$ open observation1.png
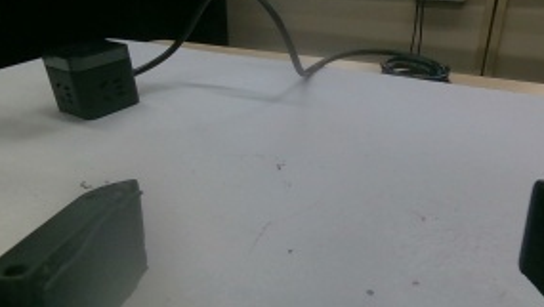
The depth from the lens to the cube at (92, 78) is 36.7 cm.
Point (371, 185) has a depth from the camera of 25.4 cm.
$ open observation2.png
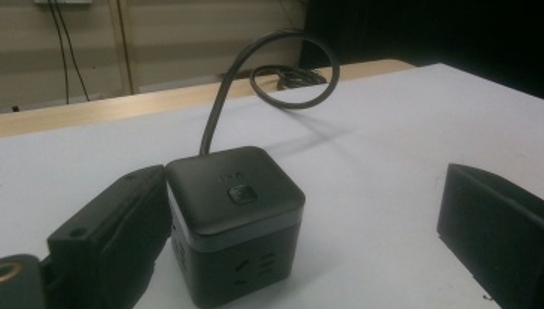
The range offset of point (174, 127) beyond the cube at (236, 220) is 17.1 cm.
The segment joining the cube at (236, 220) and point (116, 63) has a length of 134.6 cm.
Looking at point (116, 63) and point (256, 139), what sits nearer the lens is point (256, 139).
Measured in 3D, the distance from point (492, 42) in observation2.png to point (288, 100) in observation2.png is 73.6 cm.
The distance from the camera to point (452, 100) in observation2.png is 44.8 cm.
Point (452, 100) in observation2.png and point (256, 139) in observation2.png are 30.4 cm apart.
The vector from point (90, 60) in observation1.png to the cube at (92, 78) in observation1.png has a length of 1.6 cm.
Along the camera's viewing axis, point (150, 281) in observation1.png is 19.5 cm out.
